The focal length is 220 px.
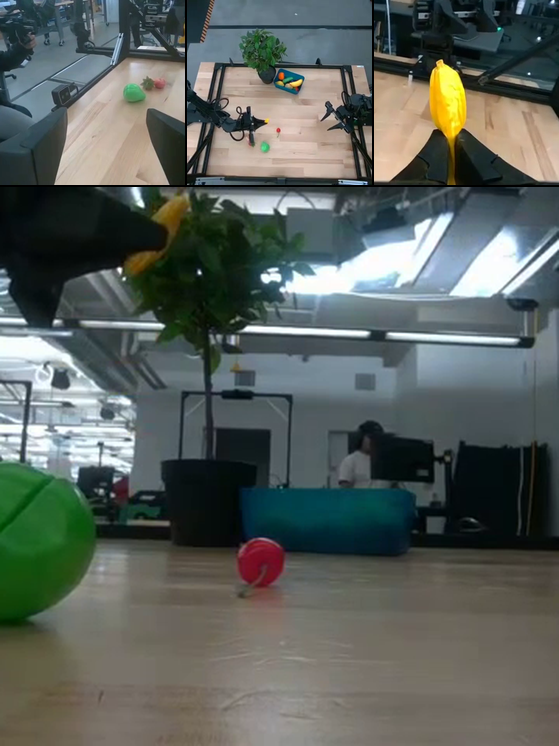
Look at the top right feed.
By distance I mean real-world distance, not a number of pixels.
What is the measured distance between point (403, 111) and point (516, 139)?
244mm

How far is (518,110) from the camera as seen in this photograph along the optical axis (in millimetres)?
594

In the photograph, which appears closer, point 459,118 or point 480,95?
point 459,118

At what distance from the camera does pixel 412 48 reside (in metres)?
0.95

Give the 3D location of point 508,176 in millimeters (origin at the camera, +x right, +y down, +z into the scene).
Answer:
(12, 24, 65)

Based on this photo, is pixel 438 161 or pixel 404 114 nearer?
pixel 438 161

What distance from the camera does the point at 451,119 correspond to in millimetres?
99

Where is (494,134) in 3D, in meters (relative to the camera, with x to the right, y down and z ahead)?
(0.055, 0.087, 0.464)

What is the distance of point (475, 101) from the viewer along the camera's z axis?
0.59 meters

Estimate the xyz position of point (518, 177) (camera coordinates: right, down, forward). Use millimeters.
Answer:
(15, 24, 65)

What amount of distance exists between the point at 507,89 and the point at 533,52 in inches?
4.89

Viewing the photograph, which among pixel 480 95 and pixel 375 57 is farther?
pixel 375 57

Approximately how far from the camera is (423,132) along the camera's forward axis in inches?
16.25

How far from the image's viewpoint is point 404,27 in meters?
0.92

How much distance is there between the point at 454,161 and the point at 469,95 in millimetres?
533

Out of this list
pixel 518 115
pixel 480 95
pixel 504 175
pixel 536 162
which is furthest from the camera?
pixel 480 95

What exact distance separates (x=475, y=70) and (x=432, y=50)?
20.4cm

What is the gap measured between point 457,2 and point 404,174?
406 mm

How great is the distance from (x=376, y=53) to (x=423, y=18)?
18.24 inches

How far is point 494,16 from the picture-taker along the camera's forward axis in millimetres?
460

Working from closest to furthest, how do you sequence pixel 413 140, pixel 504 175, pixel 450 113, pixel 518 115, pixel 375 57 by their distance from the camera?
pixel 504 175 < pixel 450 113 < pixel 413 140 < pixel 518 115 < pixel 375 57

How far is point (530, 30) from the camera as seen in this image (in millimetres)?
3534

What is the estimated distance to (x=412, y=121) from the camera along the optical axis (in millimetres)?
440
